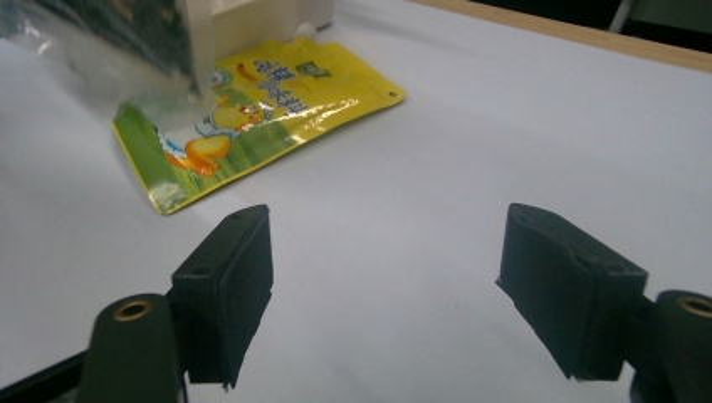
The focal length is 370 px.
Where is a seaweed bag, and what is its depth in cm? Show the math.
Pixel: (294, 88)
Opposite edges: (134, 166), (356, 58)
Size in the image = √((356 − 134)² + (166 − 58)²) = 247 px
Actual size ≈ 19.8 cm
Depth = focal length × actual size ÷ size in the image = 370 × 19.8 ÷ 247 = 29.7 cm
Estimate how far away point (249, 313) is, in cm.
8.0
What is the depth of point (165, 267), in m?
0.198
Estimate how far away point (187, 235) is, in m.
0.212
